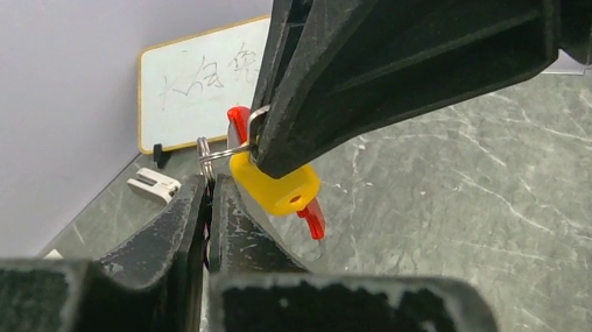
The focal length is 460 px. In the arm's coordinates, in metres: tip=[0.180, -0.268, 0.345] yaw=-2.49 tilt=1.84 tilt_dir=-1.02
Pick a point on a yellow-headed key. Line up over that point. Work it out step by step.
Yellow-headed key: at (282, 197)
Where the gripper would land: below the picture
Error right in the picture ≈ 0.014 m
Error up in the picture ≈ 0.000 m
Picture right, in the arm's axes = (cos(yaw), sin(yaw)) = (cos(-2.49), sin(-2.49)) = (-0.795, -0.606)
Picture up, in the arm's axes = (-sin(yaw), cos(yaw)) = (0.606, -0.795)
Move = error right * picture right + error up * picture up = 0.014 * (-0.795, -0.606) + 0.000 * (0.606, -0.795) = (-0.011, -0.008) m
Goal = tip + move = (0.180, -0.268) + (-0.011, -0.008) = (0.169, -0.276) m
Length of the move = sqrt((-0.011)^2 + (-0.008)^2) = 0.014 m
Lined up to begin with (within 0.02 m)? 0.014 < 0.02, so yes
